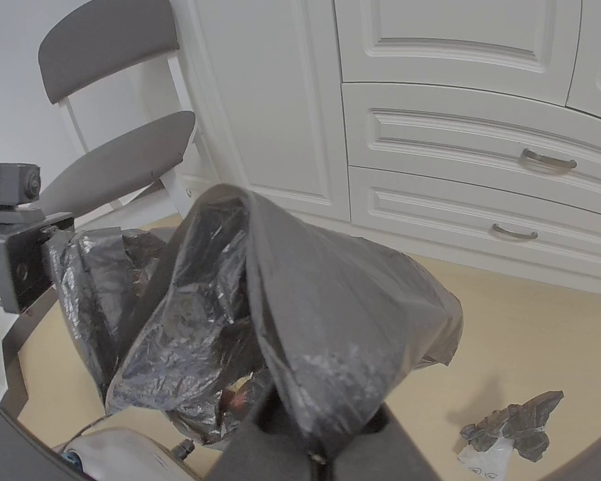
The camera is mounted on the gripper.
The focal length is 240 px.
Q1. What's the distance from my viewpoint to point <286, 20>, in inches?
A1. 12.8in

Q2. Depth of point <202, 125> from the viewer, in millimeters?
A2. 632mm

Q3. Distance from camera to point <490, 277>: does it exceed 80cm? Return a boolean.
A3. false

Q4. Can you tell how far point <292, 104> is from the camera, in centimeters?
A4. 45.6cm

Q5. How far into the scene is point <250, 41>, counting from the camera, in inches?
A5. 15.2in

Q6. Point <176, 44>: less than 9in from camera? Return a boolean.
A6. false

